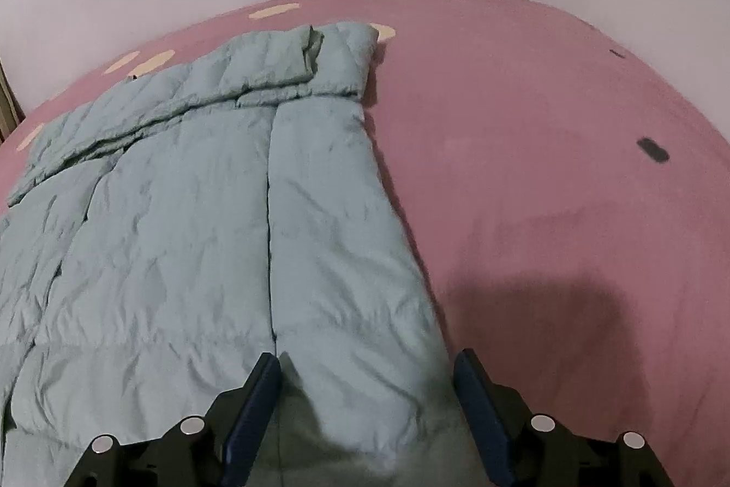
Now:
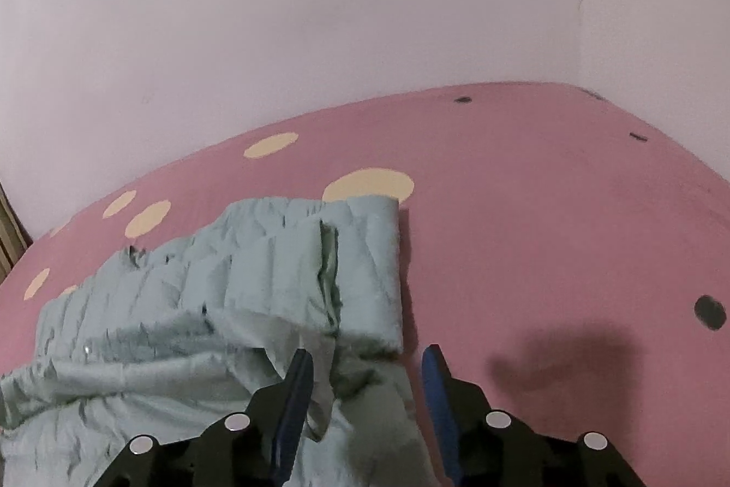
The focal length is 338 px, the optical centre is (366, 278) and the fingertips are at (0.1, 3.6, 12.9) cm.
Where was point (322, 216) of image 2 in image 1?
[313, 30]
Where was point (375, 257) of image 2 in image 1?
[351, 48]
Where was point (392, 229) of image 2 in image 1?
[369, 39]
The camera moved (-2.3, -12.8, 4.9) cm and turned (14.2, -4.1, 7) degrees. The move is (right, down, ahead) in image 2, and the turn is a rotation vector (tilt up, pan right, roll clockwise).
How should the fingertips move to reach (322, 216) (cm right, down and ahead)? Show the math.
Same point in image 1: (313, 30)
Lens distortion: too large to triangulate
Estimated depth ≈ 30.9 cm
Right of the camera ≈ -4.1 cm
Down from the camera ≈ -5.8 cm
From the fingertips = (right, down, depth) − fingertips = (-4.1, -5.8, 30.9) − (0.1, 3.6, 12.9) = (-4.2, -9.4, 18.0) cm
Is that point where the fingertips would close? no
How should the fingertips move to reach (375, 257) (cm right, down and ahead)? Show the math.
Same point in image 1: (351, 48)
Lens distortion: too large to triangulate
Estimated depth ≈ 26.2 cm
Right of the camera = (x − centre x) × depth ÷ focal length = (375 − 366) × 26.2 ÷ 338 = 0.7 cm
Down from the camera = (y − centre y) × depth ÷ focal length = (257 − 278) × 26.2 ÷ 338 = -1.6 cm
From the fingertips = (right, down, depth) − fingertips = (0.7, -1.6, 26.2) − (0.1, 3.6, 12.9) = (0.6, -5.2, 13.3) cm
Is that point where the fingertips would close? no
